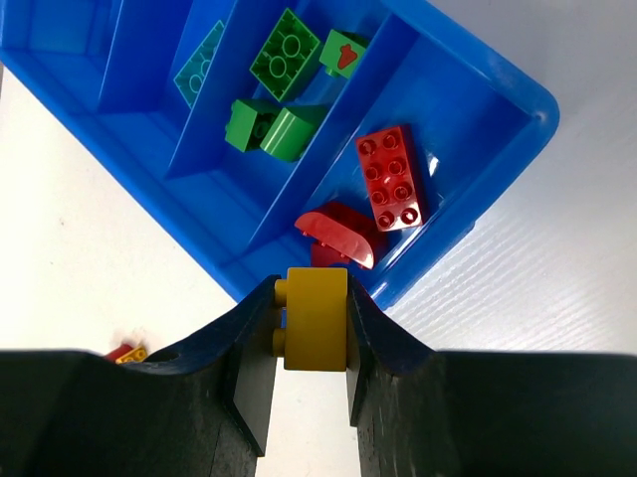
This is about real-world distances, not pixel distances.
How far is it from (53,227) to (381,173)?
1.517ft

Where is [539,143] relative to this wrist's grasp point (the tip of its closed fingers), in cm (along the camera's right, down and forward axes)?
(8.9, -5.5, 0.2)

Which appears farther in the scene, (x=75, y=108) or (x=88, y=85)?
(x=88, y=85)

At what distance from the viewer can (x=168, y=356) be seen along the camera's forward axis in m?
0.075

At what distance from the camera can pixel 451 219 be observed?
0.575ft

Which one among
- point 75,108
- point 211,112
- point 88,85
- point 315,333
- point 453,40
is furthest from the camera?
point 88,85

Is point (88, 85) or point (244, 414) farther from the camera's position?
point (88, 85)

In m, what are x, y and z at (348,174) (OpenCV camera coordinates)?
(0.015, -0.044, 0.278)

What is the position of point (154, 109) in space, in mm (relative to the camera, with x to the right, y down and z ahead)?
(-152, -111, 341)

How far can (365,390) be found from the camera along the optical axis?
68mm

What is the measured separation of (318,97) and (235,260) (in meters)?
0.127

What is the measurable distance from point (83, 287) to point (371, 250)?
43.6 centimetres

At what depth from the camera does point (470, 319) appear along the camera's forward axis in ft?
0.903

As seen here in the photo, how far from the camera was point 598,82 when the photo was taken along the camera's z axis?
0.665 ft

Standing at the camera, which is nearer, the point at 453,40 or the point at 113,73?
the point at 453,40

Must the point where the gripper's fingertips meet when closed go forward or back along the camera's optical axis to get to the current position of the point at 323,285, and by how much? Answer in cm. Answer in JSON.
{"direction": "back", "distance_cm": 1.9}

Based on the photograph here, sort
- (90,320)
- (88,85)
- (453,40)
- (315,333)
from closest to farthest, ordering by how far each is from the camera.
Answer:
(315,333)
(453,40)
(88,85)
(90,320)

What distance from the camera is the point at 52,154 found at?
0.451 metres

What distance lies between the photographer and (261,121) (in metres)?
0.271

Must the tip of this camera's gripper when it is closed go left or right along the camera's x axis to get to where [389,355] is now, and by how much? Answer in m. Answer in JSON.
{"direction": "right", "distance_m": 0.018}

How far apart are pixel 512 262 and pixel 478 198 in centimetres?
10.5

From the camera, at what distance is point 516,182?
23.5 cm

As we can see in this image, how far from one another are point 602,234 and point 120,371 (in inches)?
10.09

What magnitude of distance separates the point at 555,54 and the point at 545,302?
0.147 metres

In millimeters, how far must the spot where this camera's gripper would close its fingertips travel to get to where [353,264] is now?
135

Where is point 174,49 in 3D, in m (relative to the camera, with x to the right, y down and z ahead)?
(-0.124, -0.151, 0.313)

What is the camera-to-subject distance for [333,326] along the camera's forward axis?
5.02 inches
